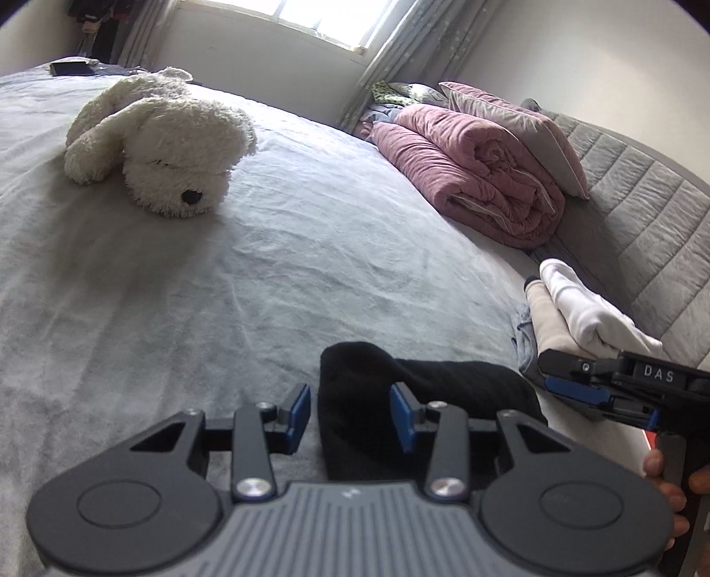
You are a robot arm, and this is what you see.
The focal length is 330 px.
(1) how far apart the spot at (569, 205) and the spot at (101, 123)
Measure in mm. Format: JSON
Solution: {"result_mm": 1255}
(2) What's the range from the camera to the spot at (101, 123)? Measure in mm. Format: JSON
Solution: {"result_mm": 201}
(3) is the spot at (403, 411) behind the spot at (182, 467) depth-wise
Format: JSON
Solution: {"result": true}
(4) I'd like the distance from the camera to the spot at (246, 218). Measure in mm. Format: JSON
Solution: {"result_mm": 334}
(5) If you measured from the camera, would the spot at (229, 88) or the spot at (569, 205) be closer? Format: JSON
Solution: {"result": "spot at (569, 205)"}
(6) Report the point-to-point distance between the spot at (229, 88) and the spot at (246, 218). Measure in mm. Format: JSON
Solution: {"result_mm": 2130}
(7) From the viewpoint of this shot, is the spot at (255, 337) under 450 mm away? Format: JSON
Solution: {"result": true}
